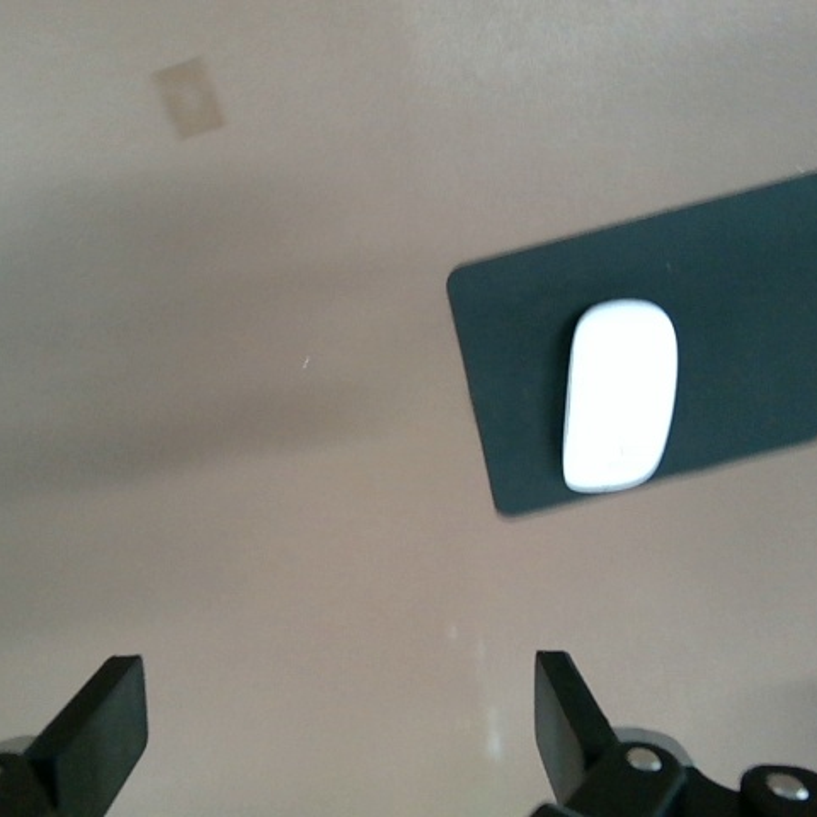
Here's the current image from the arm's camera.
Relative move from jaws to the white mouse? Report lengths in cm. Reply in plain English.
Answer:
Relative to the jaws and in their own frame, the white mouse is 14 centimeters right, 7 centimeters up and 19 centimeters forward.
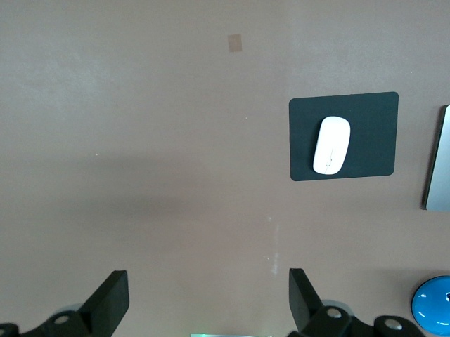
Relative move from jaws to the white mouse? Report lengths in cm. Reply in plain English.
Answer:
Relative to the jaws and in their own frame, the white mouse is 21 centimeters right, 8 centimeters up and 36 centimeters forward.
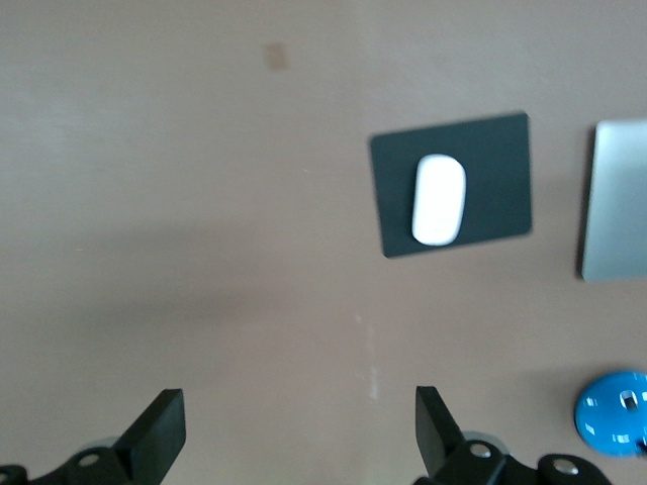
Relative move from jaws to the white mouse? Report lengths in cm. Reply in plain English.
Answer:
Relative to the jaws and in their own frame, the white mouse is 15 centimeters right, 9 centimeters up and 34 centimeters forward.
